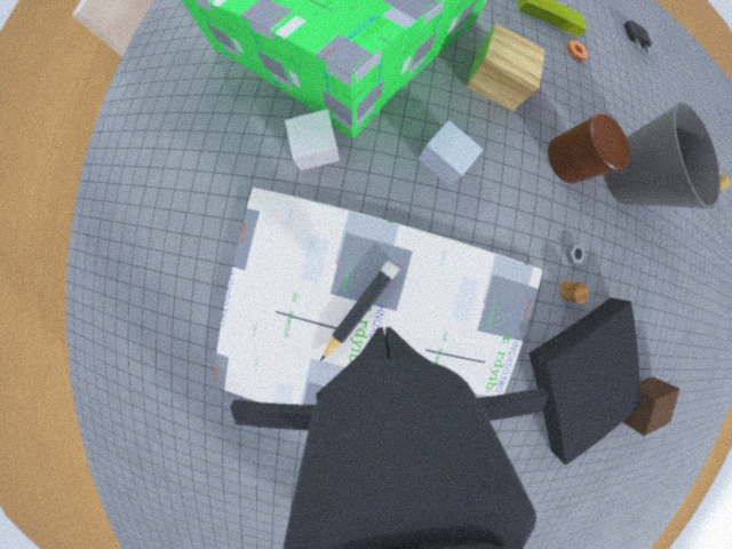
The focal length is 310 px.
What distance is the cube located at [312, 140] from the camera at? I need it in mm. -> 191
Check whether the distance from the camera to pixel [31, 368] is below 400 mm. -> No
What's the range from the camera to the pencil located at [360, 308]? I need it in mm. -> 209
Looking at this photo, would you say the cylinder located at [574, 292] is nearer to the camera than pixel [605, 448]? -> Yes
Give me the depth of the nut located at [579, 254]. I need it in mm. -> 230
